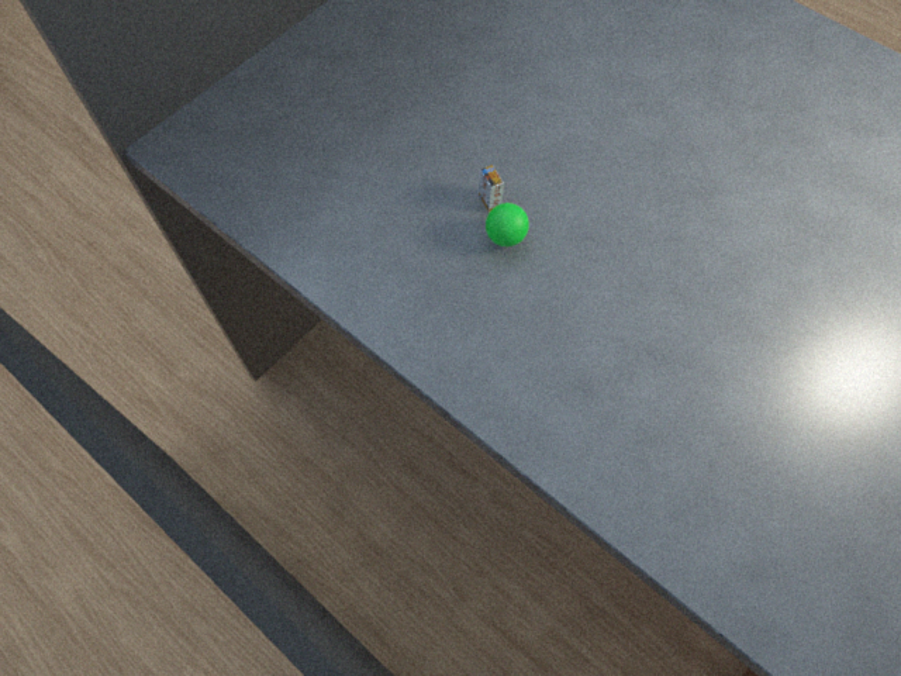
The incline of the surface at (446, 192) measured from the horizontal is 0°.
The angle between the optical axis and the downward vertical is 27°.
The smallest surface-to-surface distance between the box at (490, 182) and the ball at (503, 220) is 17 millimetres.
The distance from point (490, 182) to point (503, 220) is 61 millimetres.
